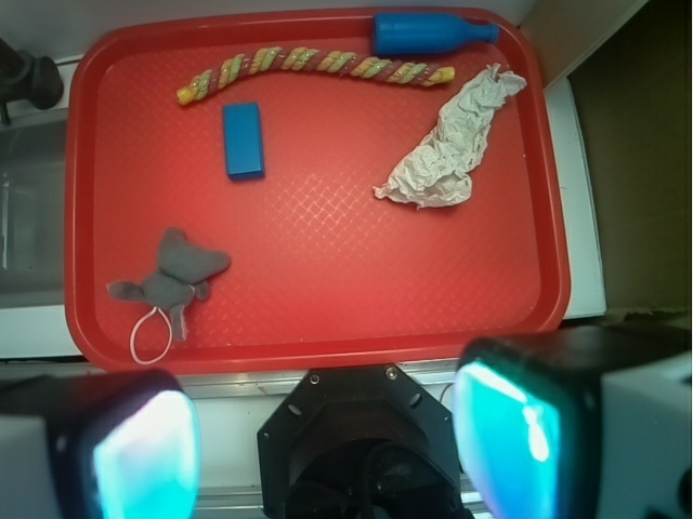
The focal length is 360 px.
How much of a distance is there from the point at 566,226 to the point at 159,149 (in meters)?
0.35

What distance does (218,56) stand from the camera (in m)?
0.30

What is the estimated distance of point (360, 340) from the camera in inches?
11.12

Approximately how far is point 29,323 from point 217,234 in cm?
18.0

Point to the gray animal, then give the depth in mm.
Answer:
[179, 271], 258 mm

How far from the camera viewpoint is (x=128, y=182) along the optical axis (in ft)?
0.94

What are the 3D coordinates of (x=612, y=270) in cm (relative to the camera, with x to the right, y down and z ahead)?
(23.7, 0.5, 28.4)

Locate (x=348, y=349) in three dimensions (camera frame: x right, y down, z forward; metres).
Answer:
(0.014, 0.065, 0.272)

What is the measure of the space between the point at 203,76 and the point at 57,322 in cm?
23.7

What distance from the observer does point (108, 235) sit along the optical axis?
0.934 ft

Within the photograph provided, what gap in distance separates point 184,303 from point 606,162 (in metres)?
0.35

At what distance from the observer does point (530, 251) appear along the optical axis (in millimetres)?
291

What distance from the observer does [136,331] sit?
277 mm

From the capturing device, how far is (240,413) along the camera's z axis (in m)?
0.28

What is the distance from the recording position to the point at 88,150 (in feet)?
0.93
